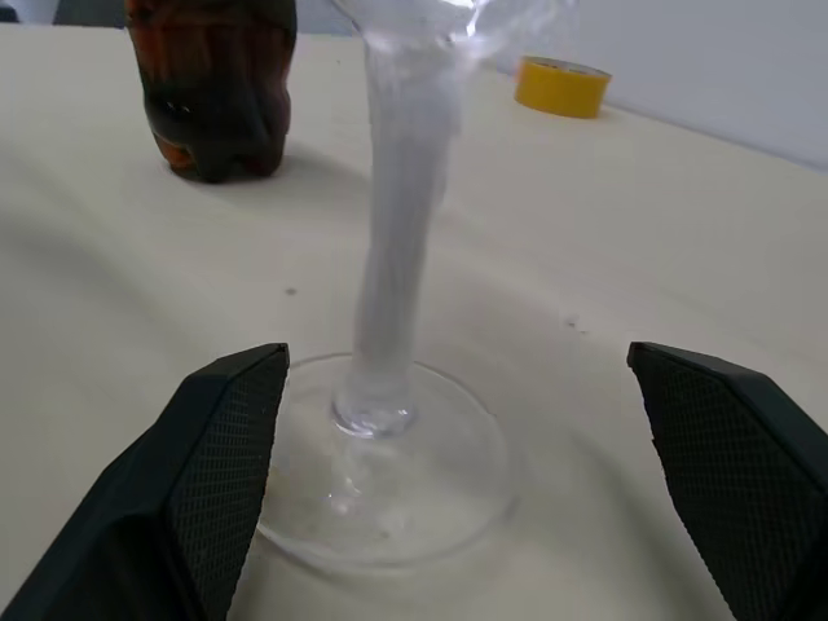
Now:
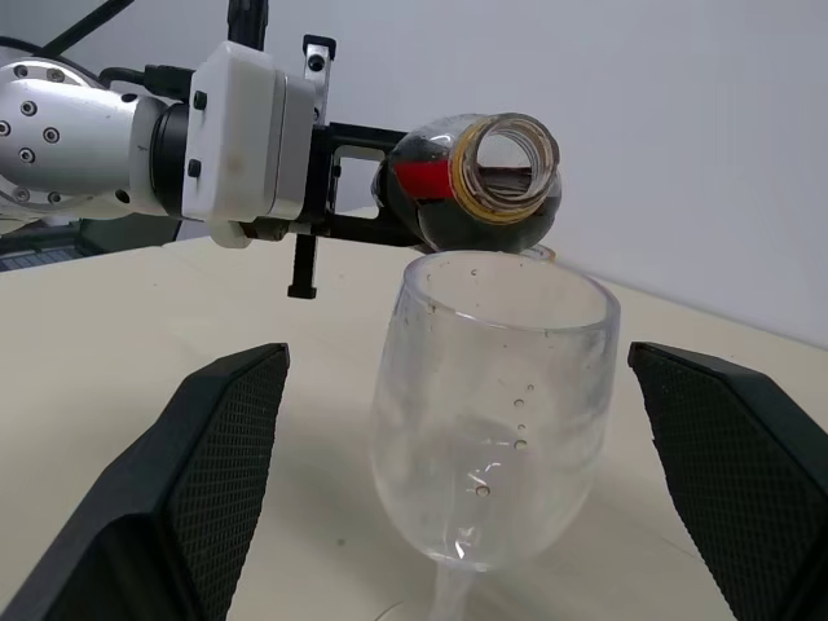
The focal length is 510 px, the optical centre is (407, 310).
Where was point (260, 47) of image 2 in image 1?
out of view
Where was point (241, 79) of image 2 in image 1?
out of view
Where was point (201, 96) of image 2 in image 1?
out of view
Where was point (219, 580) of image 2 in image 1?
on the gripper
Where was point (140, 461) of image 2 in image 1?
on the gripper
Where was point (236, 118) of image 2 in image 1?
out of view
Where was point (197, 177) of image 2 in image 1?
out of view
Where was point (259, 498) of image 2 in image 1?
on the gripper
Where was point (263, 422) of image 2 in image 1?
on the gripper
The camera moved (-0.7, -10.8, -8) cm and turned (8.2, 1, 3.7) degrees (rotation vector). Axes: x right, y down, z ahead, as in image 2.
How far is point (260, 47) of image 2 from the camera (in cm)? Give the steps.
Match in image 1: out of view, so can't triangulate
Depth by eye ≈ 17.1 cm
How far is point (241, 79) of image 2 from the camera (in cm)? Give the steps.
Match in image 1: out of view, so can't triangulate
Depth by eye ≈ 14.0 cm
